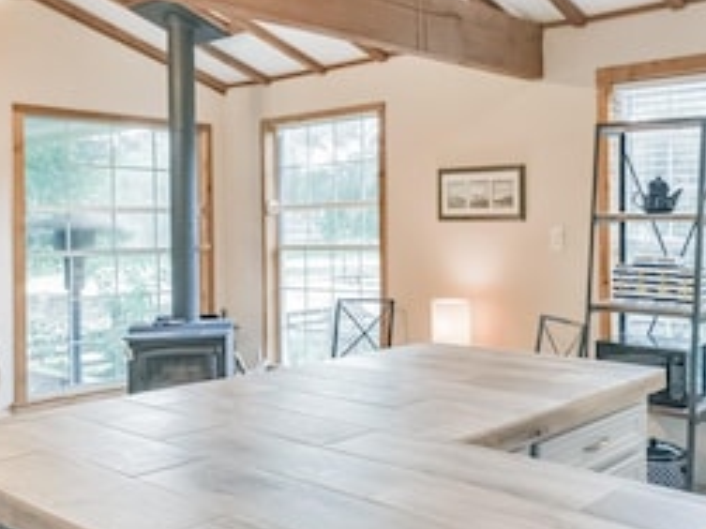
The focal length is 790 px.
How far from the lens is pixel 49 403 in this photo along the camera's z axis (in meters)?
6.14

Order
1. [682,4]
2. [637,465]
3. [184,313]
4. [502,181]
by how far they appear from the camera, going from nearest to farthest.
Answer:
[637,465] → [682,4] → [502,181] → [184,313]

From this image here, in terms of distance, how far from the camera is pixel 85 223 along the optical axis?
6305 millimetres

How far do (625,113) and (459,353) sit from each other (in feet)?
6.83

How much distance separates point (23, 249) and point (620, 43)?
13.7ft

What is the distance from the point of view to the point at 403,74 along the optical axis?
5288 mm

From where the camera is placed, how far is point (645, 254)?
3976 millimetres

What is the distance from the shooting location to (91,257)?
6346mm

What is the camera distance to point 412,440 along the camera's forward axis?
5.19ft

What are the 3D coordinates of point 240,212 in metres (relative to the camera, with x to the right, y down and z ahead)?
(-0.82, -0.43, 6.75)

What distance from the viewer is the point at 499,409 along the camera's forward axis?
1796mm

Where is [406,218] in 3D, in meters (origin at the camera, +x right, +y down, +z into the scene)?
(0.39, -0.31, 5.34)

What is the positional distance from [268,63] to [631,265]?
350 cm

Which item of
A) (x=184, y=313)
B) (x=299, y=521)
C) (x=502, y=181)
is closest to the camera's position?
(x=299, y=521)

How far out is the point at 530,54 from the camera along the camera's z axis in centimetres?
422

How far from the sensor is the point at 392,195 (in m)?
5.44

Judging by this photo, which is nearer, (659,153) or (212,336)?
(659,153)

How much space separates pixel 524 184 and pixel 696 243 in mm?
1289

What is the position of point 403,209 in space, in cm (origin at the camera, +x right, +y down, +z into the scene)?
(37, -37, 536)

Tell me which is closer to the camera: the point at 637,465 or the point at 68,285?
the point at 637,465

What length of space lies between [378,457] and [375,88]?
4315 mm

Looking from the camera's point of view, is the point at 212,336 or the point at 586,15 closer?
the point at 586,15

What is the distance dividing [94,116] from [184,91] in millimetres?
1163
